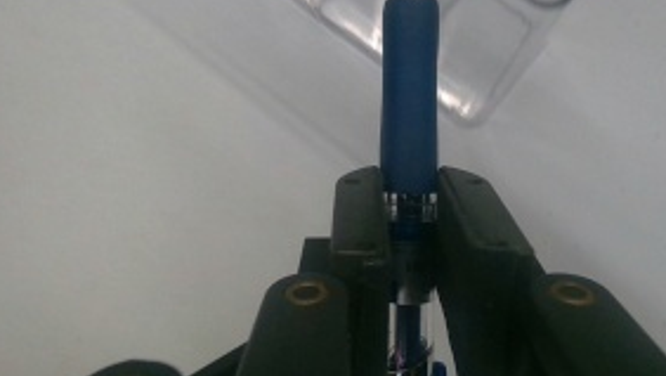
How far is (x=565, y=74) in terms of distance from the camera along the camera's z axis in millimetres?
209

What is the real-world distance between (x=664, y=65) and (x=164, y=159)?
0.691ft

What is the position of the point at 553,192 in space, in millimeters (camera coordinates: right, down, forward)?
(87, 2, 197)

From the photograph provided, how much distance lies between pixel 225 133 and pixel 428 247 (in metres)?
0.138

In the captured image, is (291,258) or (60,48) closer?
(291,258)

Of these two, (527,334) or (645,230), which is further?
(645,230)

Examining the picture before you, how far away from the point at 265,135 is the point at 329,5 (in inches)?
2.52

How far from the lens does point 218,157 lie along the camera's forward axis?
204mm

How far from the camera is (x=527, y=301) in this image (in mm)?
66

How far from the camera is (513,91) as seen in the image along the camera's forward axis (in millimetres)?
208

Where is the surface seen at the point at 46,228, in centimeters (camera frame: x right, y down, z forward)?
(-10.8, 1.5, 19.8)

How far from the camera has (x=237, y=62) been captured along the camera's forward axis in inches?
8.39

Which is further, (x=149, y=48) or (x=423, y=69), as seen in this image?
(x=149, y=48)

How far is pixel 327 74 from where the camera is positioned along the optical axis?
0.692ft

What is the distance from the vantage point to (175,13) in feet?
0.719

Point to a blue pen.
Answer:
[409, 72]

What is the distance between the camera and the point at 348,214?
79mm

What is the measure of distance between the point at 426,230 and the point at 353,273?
0.021m
